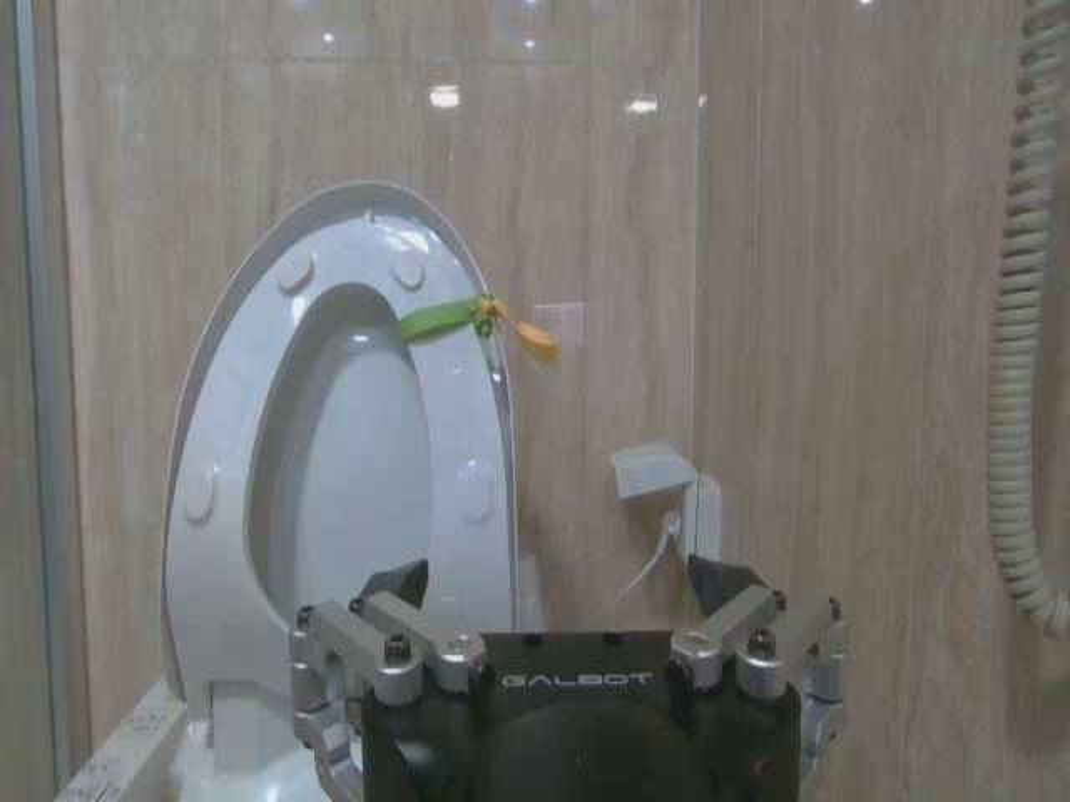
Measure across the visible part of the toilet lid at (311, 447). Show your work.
True span ~ 37.0 cm
Opposite edges: (171, 452), (512, 442)
Apparent span = sqrt((512 - 171)**2 + (452 - 442)**2) = 341 px
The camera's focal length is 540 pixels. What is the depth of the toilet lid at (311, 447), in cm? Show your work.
Distance from the camera = focal length * true span / apparent span = 540 * 37.0 / 341 = 58.6 cm
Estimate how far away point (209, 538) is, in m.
0.572
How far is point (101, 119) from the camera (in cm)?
90.4
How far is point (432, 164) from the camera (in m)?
0.905
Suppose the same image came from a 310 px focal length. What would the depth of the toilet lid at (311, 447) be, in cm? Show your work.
Distance from the camera = focal length * true span / apparent span = 310 * 37.0 / 341 = 33.6 cm
